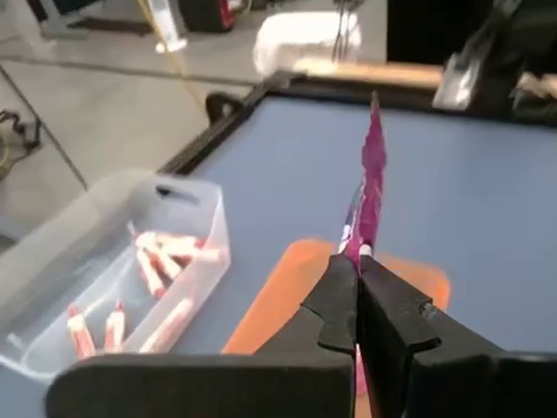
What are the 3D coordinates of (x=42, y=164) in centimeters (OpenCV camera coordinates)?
(-144.8, -27.2, 251.6)

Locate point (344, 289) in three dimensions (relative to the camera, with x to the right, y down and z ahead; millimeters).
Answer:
(14, 17, 80)

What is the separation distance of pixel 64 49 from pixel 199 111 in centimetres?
262.5

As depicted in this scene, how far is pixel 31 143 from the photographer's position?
270.2 cm

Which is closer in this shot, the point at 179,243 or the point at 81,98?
the point at 179,243

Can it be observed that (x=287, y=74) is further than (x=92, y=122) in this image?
No

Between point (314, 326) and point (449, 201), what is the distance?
0.401m

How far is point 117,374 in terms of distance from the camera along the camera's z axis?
3.5cm

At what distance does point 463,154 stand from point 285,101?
0.318 metres

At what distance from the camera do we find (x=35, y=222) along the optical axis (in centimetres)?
205.2

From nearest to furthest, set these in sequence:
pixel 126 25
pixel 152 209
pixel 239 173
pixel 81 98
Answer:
1. pixel 152 209
2. pixel 239 173
3. pixel 81 98
4. pixel 126 25

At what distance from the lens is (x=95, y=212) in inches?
16.11

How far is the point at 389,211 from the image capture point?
0.423 metres

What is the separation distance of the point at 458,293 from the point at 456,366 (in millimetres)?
322

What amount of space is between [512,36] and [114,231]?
1.724 ft

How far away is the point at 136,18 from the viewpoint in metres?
4.604

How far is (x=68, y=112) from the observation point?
305.4cm

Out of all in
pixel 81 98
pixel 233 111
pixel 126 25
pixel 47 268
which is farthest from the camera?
pixel 126 25

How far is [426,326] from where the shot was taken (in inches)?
2.48

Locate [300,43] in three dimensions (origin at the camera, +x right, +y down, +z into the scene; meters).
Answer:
(0.101, -0.741, 1.728)

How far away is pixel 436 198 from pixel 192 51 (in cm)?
381.7

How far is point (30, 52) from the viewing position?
14.530 feet
